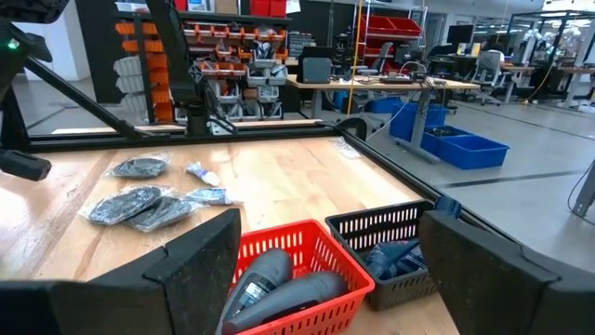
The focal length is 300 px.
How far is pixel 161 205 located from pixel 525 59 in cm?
627.0

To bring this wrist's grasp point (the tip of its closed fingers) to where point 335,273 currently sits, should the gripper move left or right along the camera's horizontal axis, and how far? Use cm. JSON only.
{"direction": "right", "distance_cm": 2.3}

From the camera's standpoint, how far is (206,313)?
0.077 metres

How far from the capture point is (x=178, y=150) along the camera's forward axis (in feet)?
2.182

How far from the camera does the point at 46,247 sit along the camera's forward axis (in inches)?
13.89

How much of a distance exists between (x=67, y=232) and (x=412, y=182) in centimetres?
53.1

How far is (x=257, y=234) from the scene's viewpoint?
0.305m

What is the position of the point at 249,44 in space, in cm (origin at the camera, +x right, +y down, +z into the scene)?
(-36.2, -91.6, 219.7)

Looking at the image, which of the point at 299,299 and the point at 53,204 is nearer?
the point at 299,299

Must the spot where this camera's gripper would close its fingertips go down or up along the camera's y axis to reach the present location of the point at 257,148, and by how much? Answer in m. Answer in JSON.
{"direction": "up", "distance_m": 0.066}

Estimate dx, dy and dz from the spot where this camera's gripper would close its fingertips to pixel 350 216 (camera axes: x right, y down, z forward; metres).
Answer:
(0.049, 0.037, 0.240)

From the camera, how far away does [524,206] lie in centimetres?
226.6

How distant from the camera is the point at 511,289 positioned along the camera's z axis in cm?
6.4

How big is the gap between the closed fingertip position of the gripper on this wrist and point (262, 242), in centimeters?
21.3

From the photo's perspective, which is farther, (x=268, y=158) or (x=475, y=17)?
(x=475, y=17)

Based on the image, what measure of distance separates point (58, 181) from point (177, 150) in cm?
22.2

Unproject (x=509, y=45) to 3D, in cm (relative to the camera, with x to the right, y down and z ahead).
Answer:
(353.4, -207.8, 497.9)

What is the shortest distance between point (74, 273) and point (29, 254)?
7.4cm

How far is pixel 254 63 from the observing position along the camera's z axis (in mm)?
2193

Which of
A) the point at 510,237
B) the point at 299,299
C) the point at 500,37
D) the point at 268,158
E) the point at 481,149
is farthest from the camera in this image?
the point at 500,37

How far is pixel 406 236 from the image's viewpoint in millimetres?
386

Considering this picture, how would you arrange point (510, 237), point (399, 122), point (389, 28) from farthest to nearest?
point (389, 28) → point (399, 122) → point (510, 237)

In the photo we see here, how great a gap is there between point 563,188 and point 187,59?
323.5 centimetres

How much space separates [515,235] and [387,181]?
188.0cm

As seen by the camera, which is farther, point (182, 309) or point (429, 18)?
point (429, 18)

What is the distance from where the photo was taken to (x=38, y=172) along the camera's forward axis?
0.995ft

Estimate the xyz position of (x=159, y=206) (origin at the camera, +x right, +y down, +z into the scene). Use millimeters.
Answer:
(-193, 52, 414)
